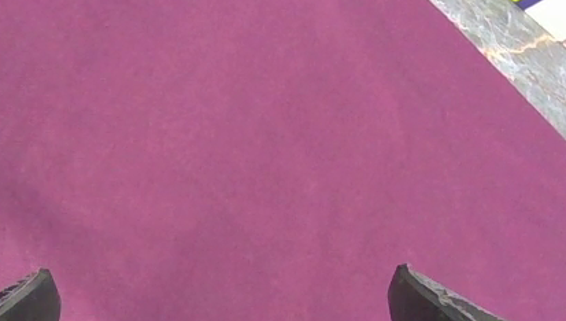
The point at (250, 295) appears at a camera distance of 29.2 cm.
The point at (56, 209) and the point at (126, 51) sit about 8.7 cm from each other.
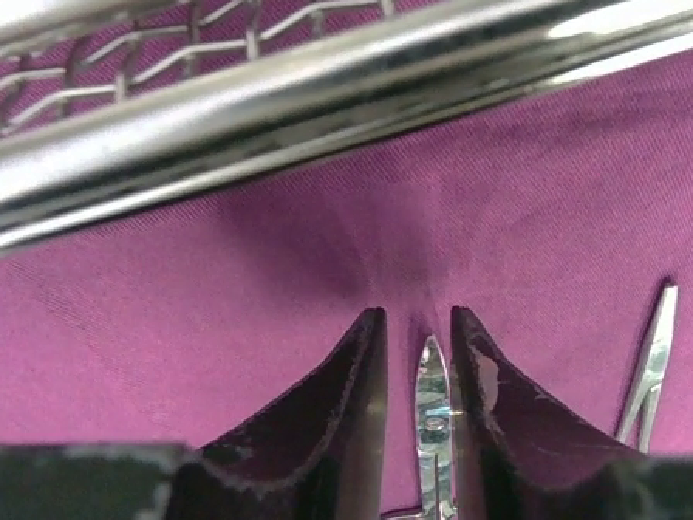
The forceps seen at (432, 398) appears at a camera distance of 18.5 cm.
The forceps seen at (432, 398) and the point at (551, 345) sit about 3.6 cm from each other.
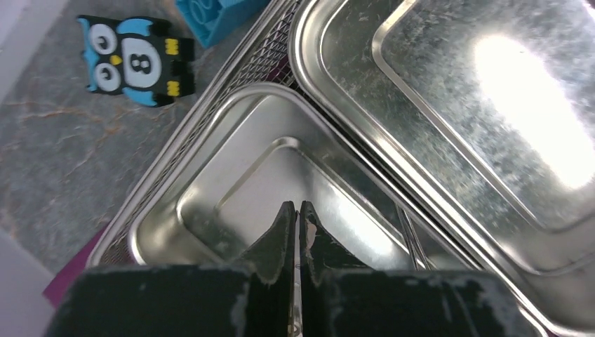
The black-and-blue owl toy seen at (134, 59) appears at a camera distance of 19.0 cm.
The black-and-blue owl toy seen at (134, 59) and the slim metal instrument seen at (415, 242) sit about 22.7 cm from each other.
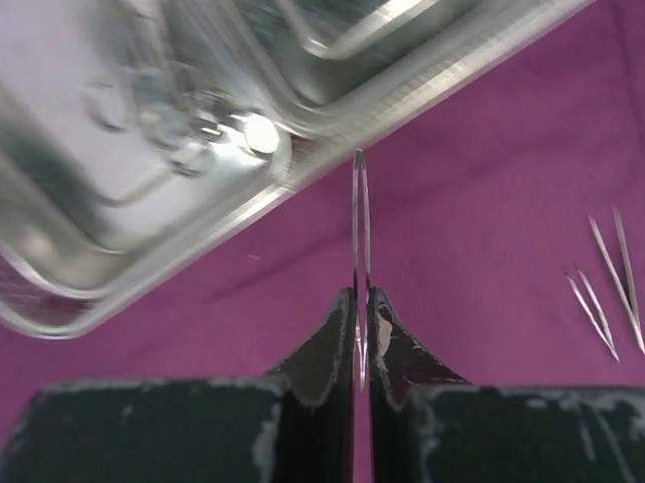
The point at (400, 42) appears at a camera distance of 24.6 cm.
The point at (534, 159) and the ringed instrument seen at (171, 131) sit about 22.4 cm from each other.
